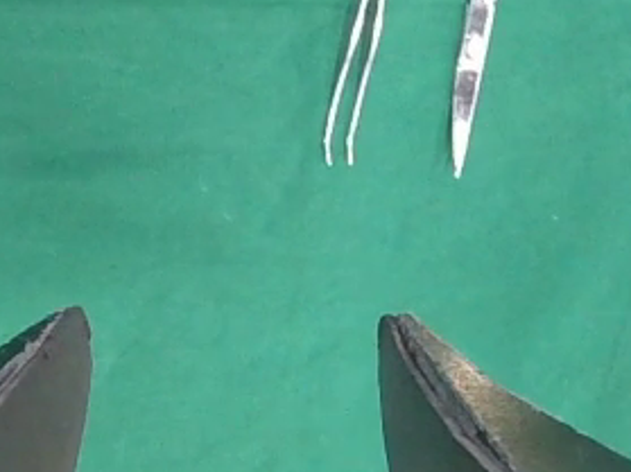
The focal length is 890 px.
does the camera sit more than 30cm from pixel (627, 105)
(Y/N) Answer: Y
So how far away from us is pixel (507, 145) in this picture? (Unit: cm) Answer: 34.9cm
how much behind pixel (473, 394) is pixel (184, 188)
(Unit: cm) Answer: 18.9cm
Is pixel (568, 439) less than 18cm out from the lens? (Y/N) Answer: Y
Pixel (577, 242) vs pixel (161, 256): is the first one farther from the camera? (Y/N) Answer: Y
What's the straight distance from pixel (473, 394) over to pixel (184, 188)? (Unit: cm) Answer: 20.2cm
